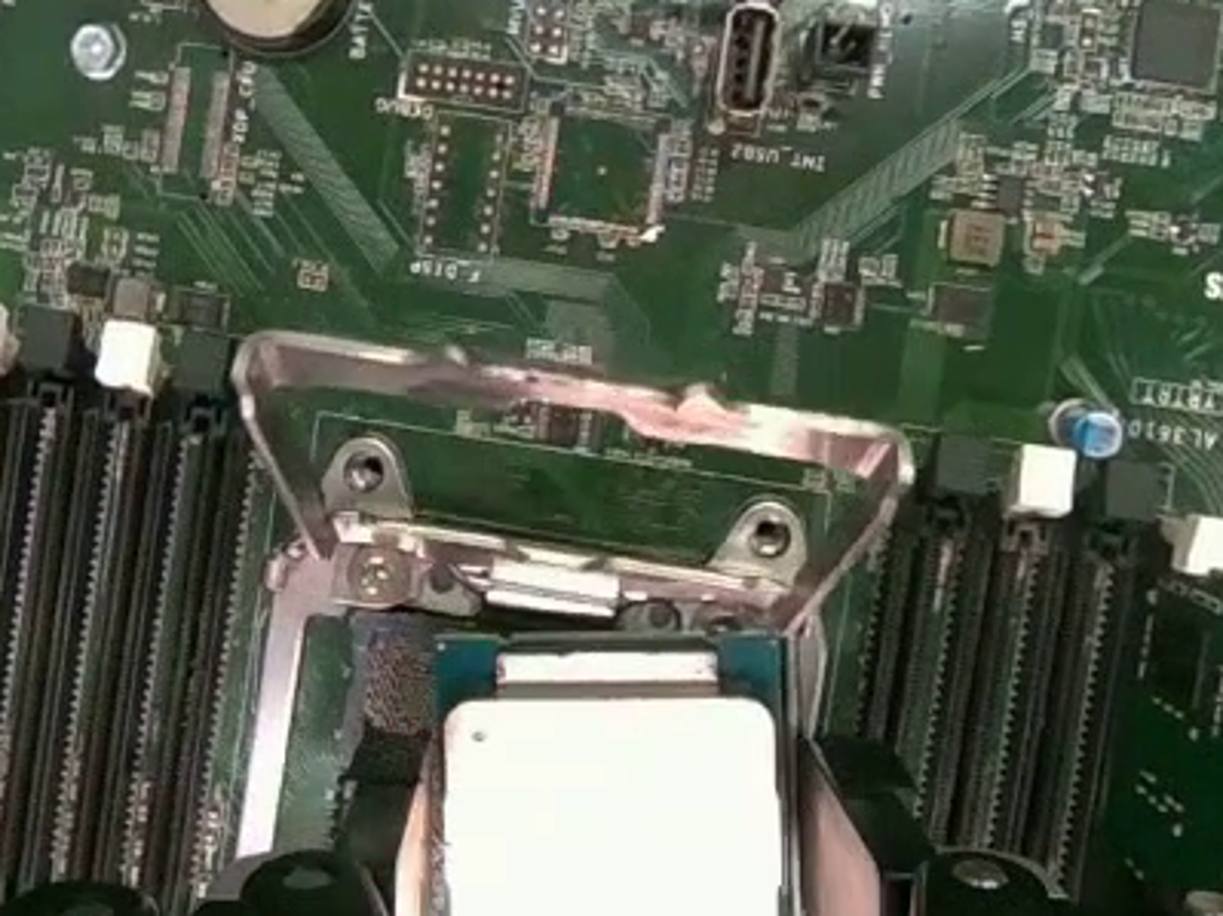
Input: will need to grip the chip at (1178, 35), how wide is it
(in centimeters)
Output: I'd estimate 1.2 cm.
